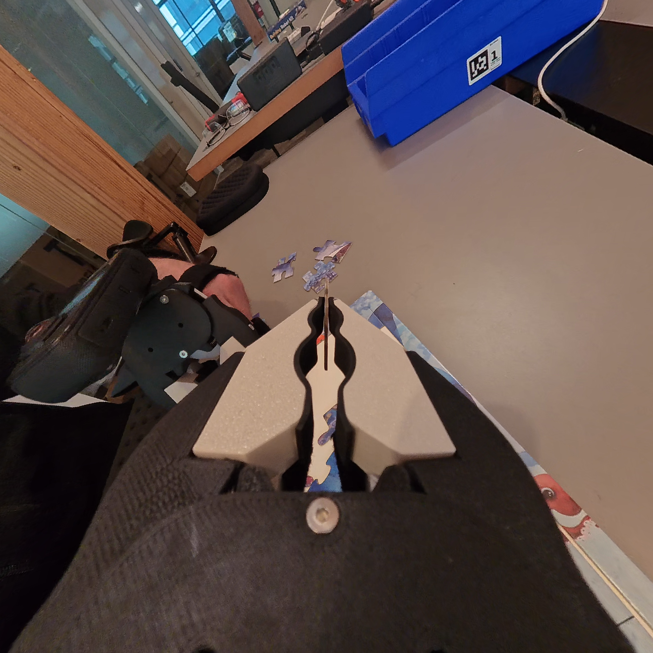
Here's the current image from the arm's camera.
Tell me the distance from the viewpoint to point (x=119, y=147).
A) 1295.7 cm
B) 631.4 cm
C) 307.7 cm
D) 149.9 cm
C
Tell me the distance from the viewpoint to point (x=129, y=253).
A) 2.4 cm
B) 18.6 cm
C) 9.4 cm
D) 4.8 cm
B
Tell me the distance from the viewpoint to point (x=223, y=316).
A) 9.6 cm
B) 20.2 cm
B
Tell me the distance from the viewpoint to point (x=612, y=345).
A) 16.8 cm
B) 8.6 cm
A
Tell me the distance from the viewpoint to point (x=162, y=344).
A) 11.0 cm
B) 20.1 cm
B
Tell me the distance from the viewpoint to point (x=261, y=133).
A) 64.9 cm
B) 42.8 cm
A
